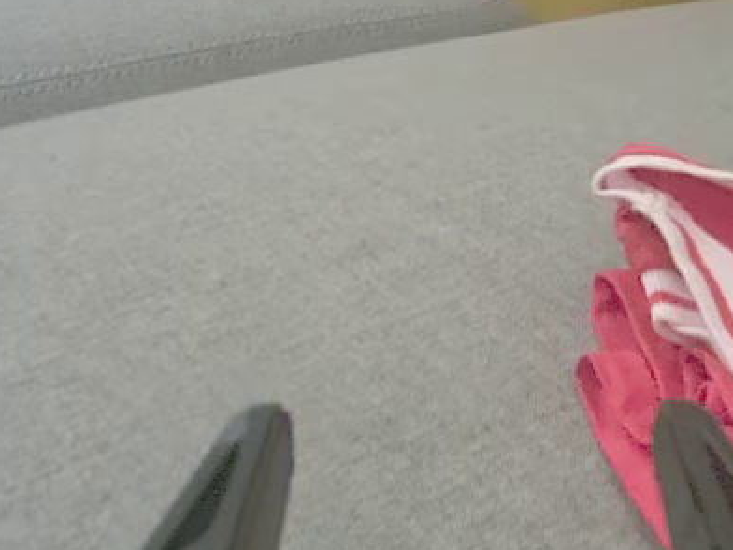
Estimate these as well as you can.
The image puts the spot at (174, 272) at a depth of 0.23 m.
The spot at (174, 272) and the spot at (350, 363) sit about 0.06 m from each other.
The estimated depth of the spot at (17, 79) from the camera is 0.51 m.
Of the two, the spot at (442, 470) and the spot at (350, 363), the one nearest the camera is the spot at (442, 470).
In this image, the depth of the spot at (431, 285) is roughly 0.22 m.
